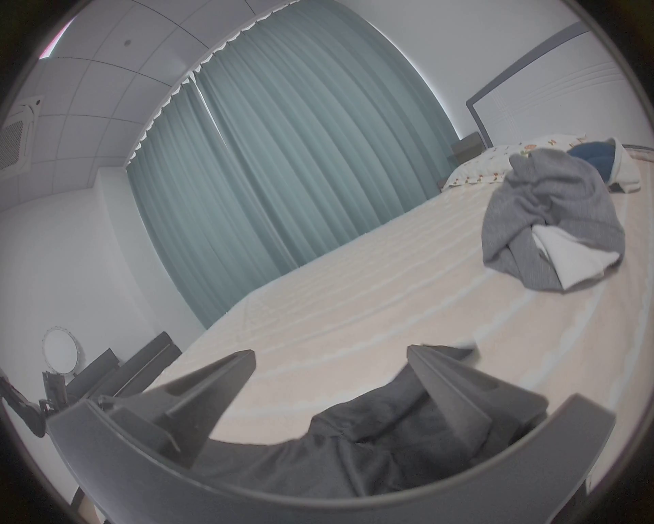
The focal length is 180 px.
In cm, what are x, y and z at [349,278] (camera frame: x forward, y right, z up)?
(51.5, 6.9, -4.8)

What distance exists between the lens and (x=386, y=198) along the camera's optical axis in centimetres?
123.3

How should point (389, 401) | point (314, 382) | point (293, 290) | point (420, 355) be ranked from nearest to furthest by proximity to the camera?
1. point (420, 355)
2. point (389, 401)
3. point (314, 382)
4. point (293, 290)

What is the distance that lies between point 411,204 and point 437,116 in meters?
0.81

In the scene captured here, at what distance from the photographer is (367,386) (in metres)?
0.17

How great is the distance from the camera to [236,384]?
0.224 ft

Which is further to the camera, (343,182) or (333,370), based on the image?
(343,182)

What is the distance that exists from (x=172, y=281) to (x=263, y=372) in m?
2.40

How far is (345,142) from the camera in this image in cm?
115.0

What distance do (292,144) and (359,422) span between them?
1.53 metres

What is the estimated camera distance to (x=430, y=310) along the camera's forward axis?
22.3cm

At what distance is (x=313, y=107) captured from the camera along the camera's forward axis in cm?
108.7

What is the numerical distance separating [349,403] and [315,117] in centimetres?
157.5

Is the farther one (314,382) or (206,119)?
(206,119)

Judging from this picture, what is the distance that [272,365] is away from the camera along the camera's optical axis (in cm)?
29.6

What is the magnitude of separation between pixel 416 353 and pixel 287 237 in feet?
4.65

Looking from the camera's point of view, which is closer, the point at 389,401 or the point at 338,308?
the point at 389,401

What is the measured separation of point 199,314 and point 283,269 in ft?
4.72

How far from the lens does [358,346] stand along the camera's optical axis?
0.24 metres

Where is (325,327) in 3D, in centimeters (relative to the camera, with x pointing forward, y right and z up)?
(33.2, -0.1, -12.8)

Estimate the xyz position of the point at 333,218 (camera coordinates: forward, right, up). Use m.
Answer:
(1.329, 0.055, 0.332)

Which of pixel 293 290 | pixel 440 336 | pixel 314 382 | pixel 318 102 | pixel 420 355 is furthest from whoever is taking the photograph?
pixel 318 102

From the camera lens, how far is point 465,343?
14.6 centimetres
